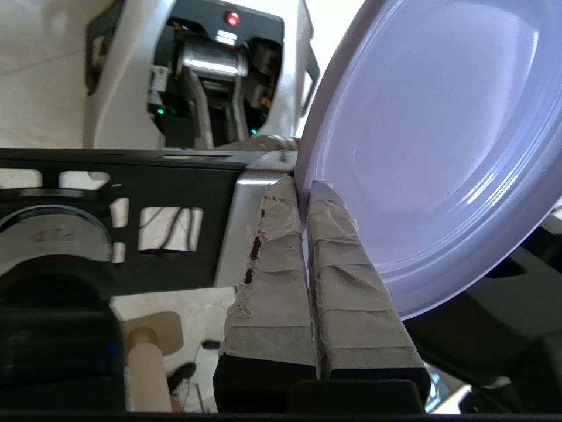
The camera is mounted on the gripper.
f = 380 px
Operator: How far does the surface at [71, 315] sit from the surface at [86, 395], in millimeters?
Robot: 48
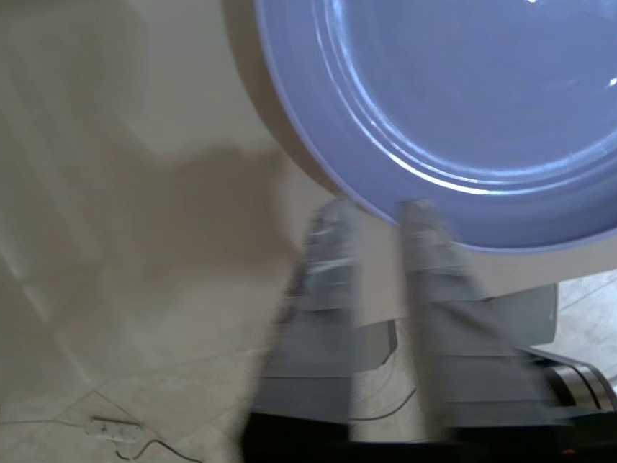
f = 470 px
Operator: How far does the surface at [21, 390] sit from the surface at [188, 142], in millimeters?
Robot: 163
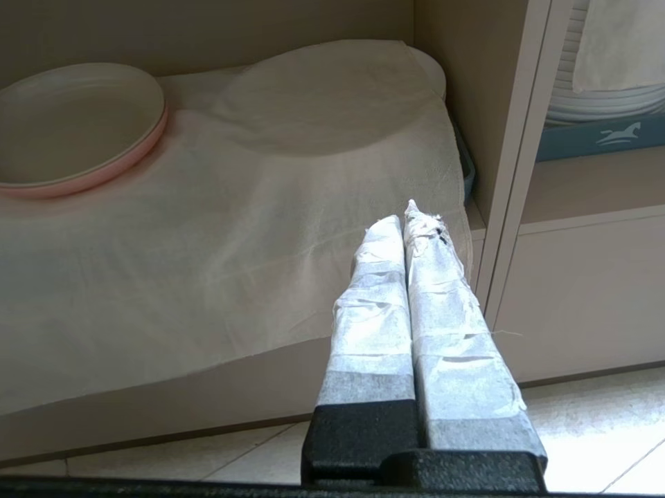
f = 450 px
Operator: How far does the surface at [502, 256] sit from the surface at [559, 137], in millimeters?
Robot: 135
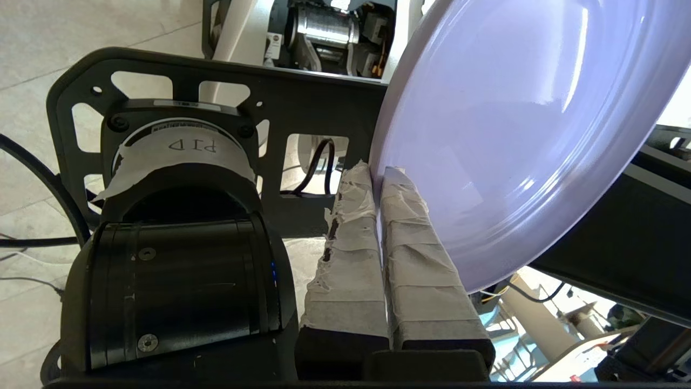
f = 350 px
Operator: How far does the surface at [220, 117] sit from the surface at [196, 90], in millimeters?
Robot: 25
